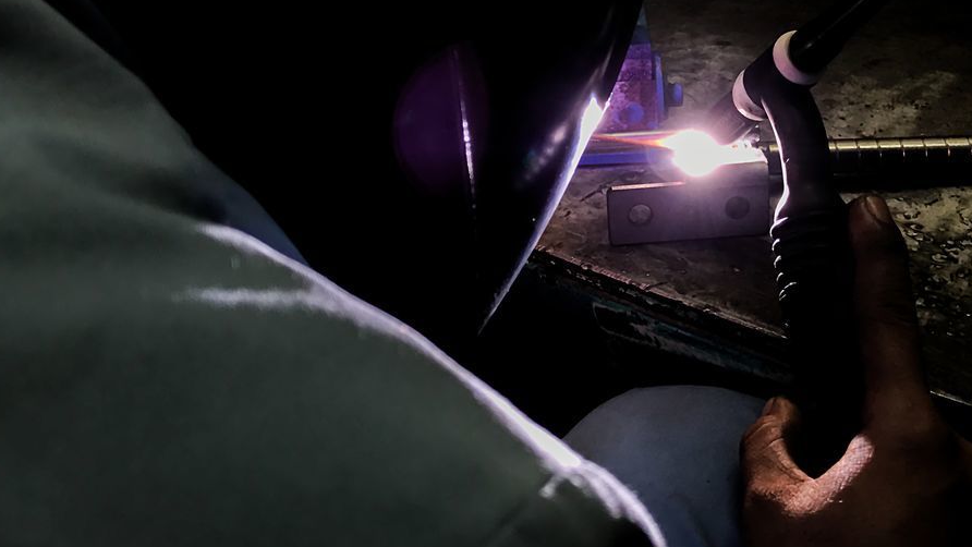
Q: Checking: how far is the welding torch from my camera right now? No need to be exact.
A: 14 inches
